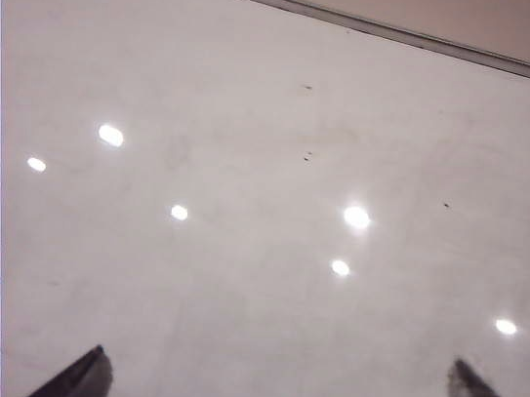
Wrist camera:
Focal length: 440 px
* **the whiteboard at (294,152) separation from fingertips:** 11.7 inches.
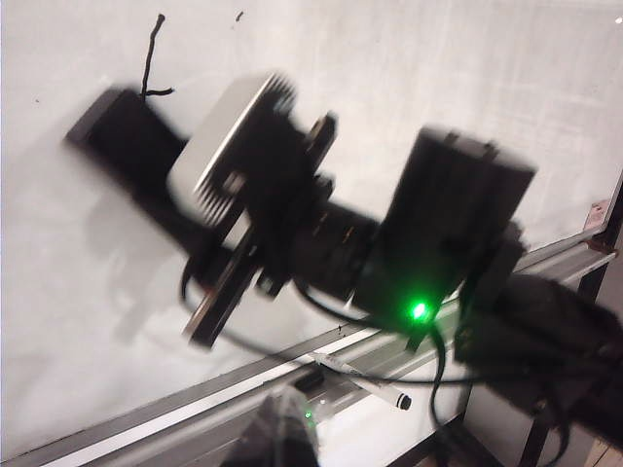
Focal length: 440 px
* **the stroke at (149,59) separation from fingertips:** 10.8 inches.
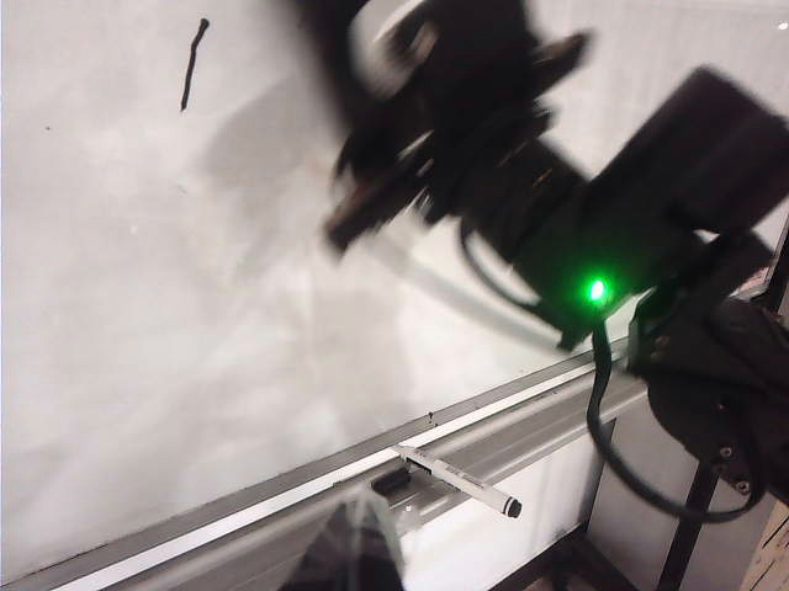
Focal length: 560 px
* **the white marker at (457,475) separation from fingertips:** 15.8 inches.
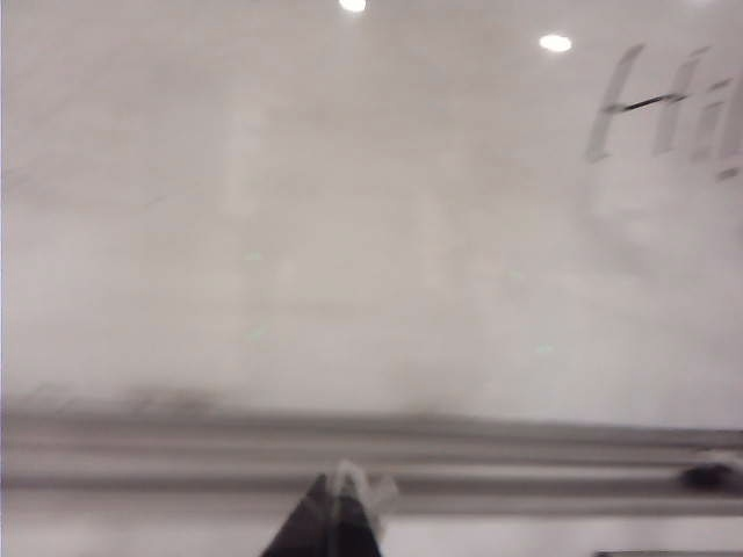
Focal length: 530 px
* **the board at (350,232) separation from fingertips:** 12.6 inches.
